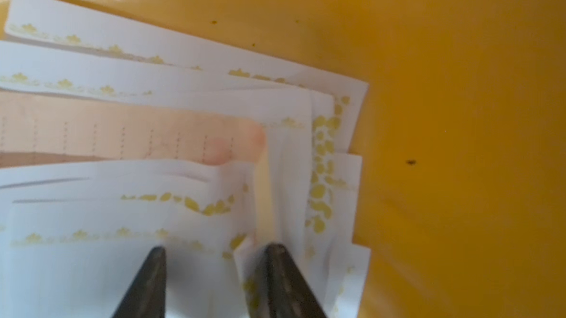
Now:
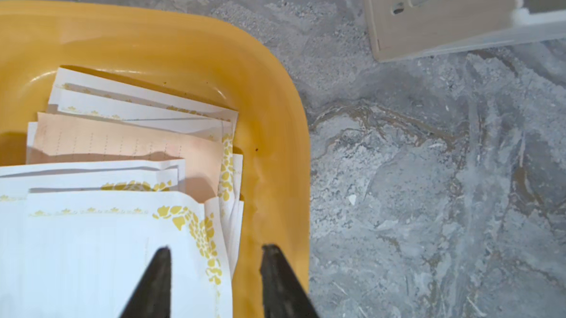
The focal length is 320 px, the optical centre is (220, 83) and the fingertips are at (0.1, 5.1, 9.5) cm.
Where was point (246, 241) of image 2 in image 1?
[368, 311]
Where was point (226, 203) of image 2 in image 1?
[319, 237]
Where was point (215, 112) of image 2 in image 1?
[308, 78]
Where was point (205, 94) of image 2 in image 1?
[294, 46]
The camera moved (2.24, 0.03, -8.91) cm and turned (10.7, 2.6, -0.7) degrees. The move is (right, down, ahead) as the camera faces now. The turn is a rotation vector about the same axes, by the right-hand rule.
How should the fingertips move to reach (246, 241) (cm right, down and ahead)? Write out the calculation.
Match in image 1: (368, 311)
Lens distortion: small
With the camera's turn undone = (368, 311) rotated by (-10.7, -2.6, 0.7) degrees = (371, 412)
Disparity in y = 412 - 241 = 171 px
Pixels from centre = 412 - 83 = 329 px
Depth = (focal length * move down - pixels from centre * move ahead) / disparity = (320 * 0.03 - 329 * (-8.91)) / 171 = (9.6 - (-2931.39)) / 171 = 2940.99 / 171 = 17.2 cm
Right of the camera ~ 1.4 cm
Down from the camera ~ 7.9 cm
Offset = (right, down, depth) - fingertips = (1.4, 7.9, 17.2) - (0.1, 5.1, 9.5) = (1.3, 2.8, 7.7) cm
Between the fingers? no
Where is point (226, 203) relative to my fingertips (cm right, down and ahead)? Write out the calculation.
Match in image 1: (319, 237)
Lens distortion: small
With the camera's turn undone = (319, 237) rotated by (-10.7, -2.6, 0.7) degrees = (312, 317)
Disparity in y = 317 - 203 = 114 px
Pixels from centre = 317 - 83 = 234 px
Depth = (focal length * move down - pixels from centre * move ahead) / disparity = (320 * 0.03 - 234 * (-8.91)) / 114 = (9.6 - (-2084.94)) / 114 = 2094.54 / 114 = 18.4 cm
Right of the camera ~ 0.3 cm
Down from the camera ~ 6.4 cm
Offset = (right, down, depth) - fingertips = (0.3, 6.4, 18.4) - (0.1, 5.1, 9.5) = (0.2, 1.3, 8.9) cm
Between the fingers? no
